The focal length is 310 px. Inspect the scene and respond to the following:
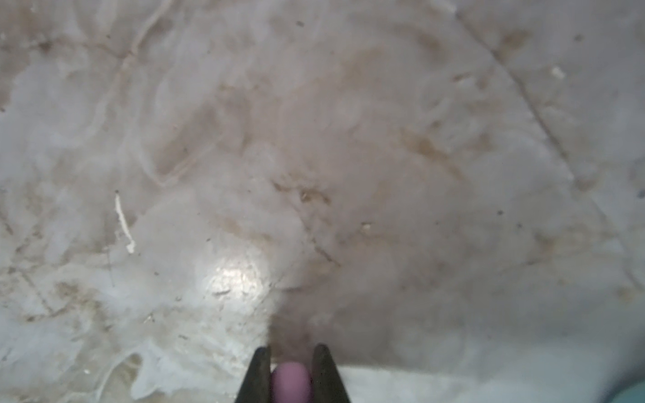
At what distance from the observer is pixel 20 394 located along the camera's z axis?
0.119 meters

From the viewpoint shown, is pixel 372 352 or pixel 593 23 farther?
pixel 372 352

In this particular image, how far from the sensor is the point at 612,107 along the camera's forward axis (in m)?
0.073

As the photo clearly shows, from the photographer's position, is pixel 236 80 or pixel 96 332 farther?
pixel 96 332

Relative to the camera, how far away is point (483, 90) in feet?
0.239

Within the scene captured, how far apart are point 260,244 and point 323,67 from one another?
4.9 centimetres

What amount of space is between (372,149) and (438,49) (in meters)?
0.025

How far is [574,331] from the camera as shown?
0.091 metres

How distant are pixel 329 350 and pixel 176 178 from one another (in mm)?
69

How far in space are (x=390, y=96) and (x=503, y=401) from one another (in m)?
0.092

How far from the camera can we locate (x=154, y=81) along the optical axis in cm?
7.6

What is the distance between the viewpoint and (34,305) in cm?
10.3

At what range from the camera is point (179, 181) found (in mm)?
85

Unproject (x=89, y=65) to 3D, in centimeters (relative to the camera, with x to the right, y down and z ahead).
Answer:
(-6.4, -3.5, 7.6)

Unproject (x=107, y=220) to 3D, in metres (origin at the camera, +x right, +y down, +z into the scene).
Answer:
(-0.068, 0.006, 0.090)

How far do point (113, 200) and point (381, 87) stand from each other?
8.4cm

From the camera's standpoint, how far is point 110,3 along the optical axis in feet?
0.231

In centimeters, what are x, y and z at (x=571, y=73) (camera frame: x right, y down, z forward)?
(5.4, -2.6, 7.1)

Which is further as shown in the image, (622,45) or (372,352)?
(372,352)

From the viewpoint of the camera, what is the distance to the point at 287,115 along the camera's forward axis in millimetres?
77

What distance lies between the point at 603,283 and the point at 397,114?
0.219ft
